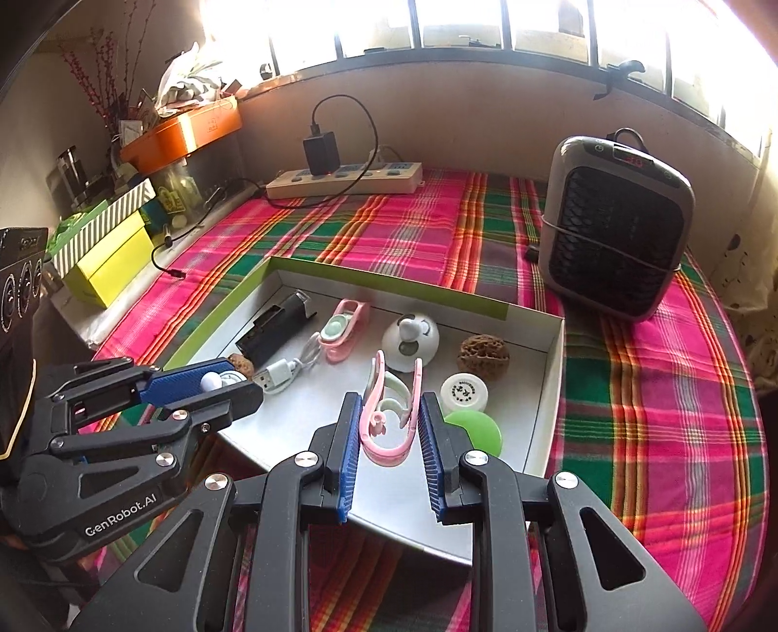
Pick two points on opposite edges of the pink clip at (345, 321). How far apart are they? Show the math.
Real span ≈ 4.6 cm
Edges: (326, 358), (357, 301)
Span in the image = sqrt((357 - 326)^2 + (358 - 301)^2) = 65 px
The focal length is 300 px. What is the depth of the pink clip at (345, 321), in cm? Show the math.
Depth = focal length * real span / span in the image = 300 * 4.6 / 65 = 21.2 cm
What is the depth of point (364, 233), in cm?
31.9
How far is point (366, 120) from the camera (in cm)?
42.3
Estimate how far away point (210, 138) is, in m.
0.390
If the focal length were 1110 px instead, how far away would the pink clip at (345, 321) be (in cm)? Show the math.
Depth = focal length * real span / span in the image = 1110 * 4.6 / 65 = 78.6 cm
